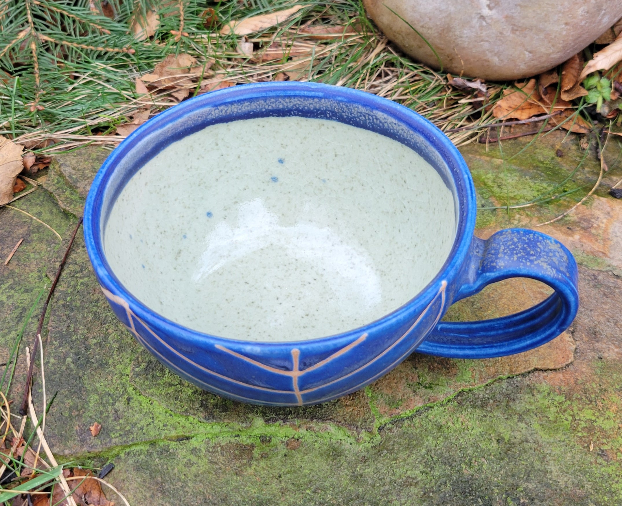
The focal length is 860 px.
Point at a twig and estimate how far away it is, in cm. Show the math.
Location: (43, 317)
Edge pixels: (19, 412), (81, 216)
Size in pixels = √((81 − 19)² + (412 − 216)²) = 206 px
Physical size ≈ 7.4 cm
Distance = focal length × physical size / size in pixels = 860 × 7.4 / 206 = 30.9 cm
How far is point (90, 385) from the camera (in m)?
0.31
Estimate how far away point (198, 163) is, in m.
0.32
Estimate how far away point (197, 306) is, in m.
0.32
